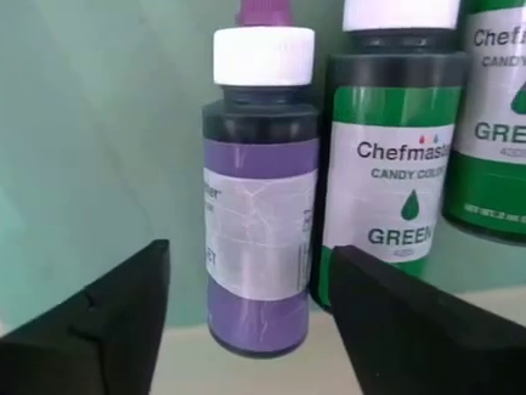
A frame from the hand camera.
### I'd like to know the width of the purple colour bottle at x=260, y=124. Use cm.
Around 3.1cm across.

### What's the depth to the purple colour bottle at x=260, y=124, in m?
Roughly 0.104m from the viewpoint.

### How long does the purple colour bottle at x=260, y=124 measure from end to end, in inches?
3.8in or so.

